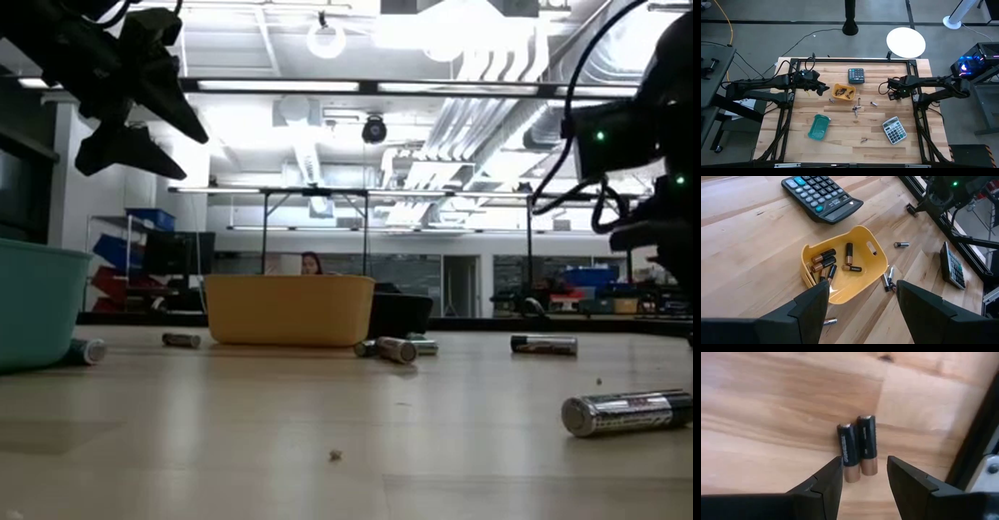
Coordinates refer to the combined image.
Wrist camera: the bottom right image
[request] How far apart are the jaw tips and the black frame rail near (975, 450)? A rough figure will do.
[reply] Something like 0.10 metres.
